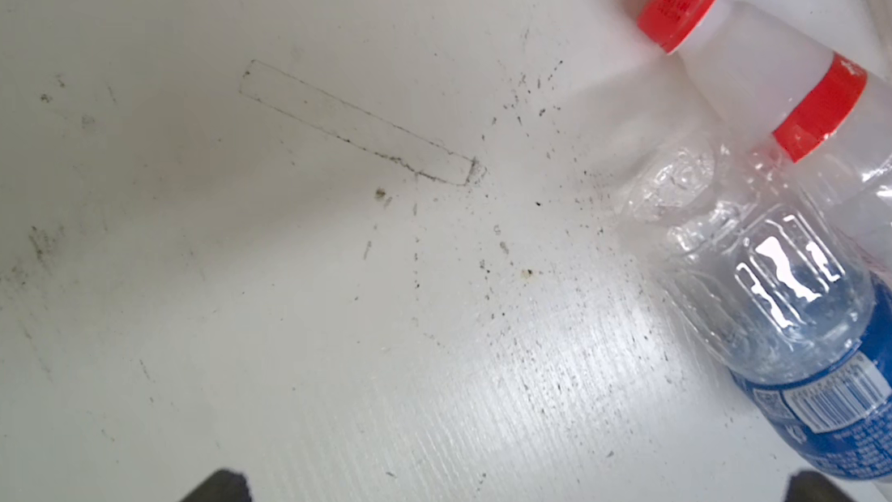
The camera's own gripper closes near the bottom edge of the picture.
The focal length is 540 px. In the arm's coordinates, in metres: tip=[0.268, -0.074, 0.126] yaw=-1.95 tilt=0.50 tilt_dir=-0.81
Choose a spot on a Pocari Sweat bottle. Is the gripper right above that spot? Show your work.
Pocari Sweat bottle: pixel (809, 334)
Going straight down, the gripper lands at: (451, 330)
Offset right in the image ≈ 0.108 m
Offset up in the image ≈ 0.007 m
Image right, in the arm's axes = (cos(yaw), sin(yaw)) = (cos(-1.95), sin(-1.95)) = (-0.370, -0.929)
Image up, in the arm's axes = (-sin(yaw), cos(yaw)) = (0.929, -0.370)
Move = offset right × image right + offset up × image up = 0.108 × (-0.370, -0.929) + 0.007 × (0.929, -0.370) = (-0.033, -0.103) m
Goal = tip + move = (0.268, -0.074) + (-0.033, -0.103) = (0.235, -0.177) m
Distance to move = √((-0.033)² + (-0.103)²) = 0.108 m
Lined up (within 0.02 m)? 0.108 ≥ 0.02, so no
